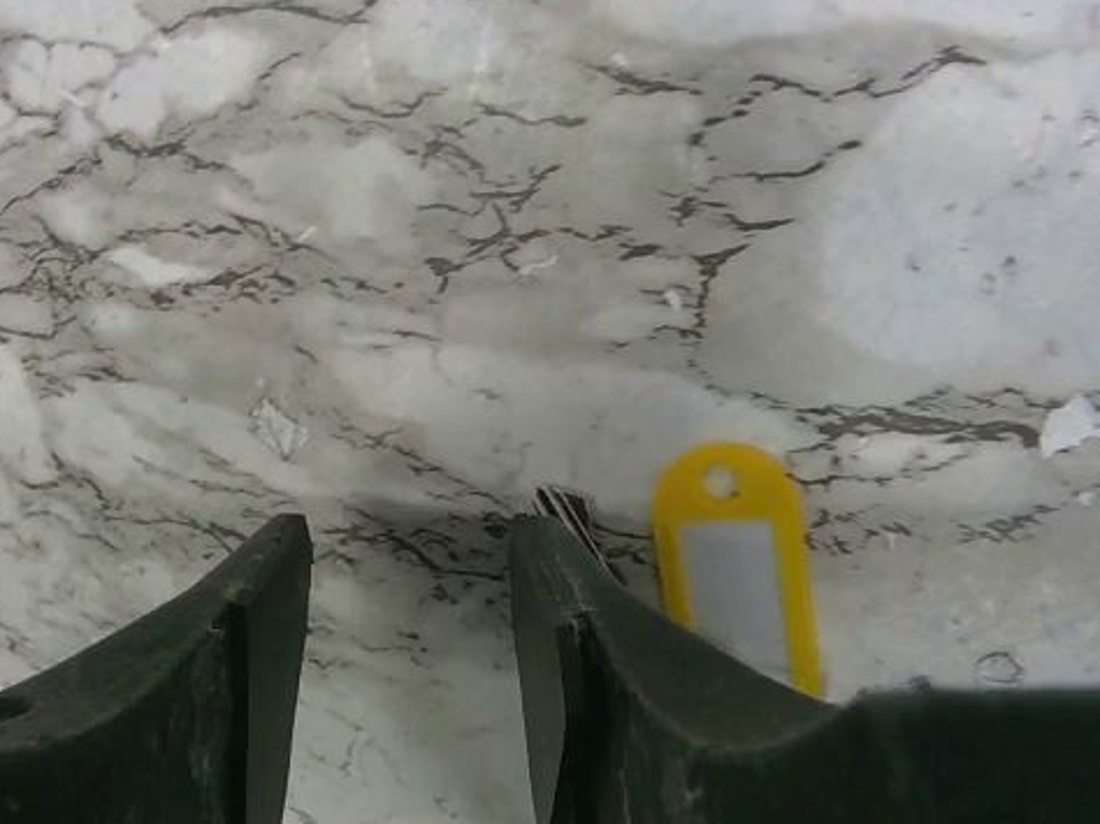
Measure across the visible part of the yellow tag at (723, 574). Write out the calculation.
True size: about 2.2 cm
Endpoints: (663, 583), (805, 564)
Size in the image = sqrt((805 - 663)^2 + (583 - 564)^2) = 143 px
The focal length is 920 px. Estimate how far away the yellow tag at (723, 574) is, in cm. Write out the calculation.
Distance from the camera = focal length * true size / size in the image = 920 * 2.2 / 143 = 14.2 cm
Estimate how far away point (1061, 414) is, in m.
0.123
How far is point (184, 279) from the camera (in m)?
0.163
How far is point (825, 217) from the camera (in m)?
0.127
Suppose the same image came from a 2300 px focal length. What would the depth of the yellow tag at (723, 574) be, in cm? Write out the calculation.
Distance from the camera = focal length * true size / size in the image = 2300 * 2.2 / 143 = 35.4 cm
